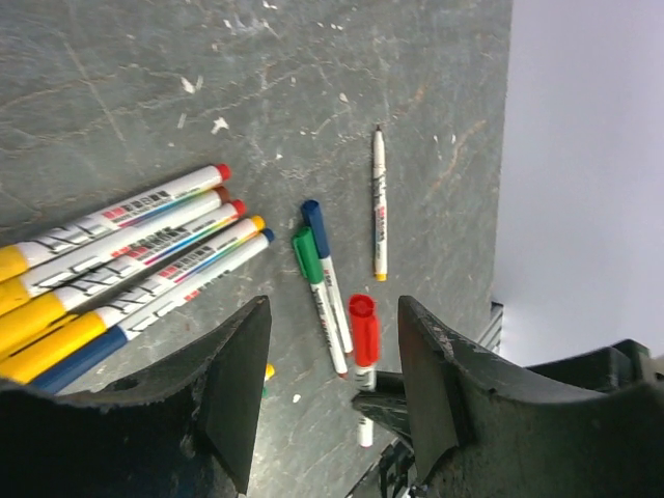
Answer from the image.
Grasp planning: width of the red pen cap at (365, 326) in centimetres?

1.2

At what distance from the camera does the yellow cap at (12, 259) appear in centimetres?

14.5

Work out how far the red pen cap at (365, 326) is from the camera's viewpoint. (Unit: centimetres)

16.9

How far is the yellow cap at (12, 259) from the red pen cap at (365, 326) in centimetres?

13.4

